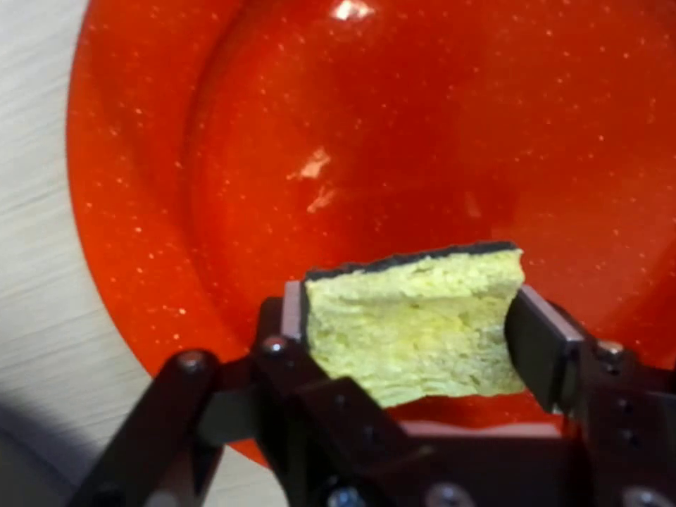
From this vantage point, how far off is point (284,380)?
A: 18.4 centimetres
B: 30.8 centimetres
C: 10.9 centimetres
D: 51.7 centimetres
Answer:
C
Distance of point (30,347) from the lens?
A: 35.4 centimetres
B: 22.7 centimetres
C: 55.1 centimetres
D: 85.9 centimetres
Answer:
B
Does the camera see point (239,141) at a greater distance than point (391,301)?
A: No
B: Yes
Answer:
B
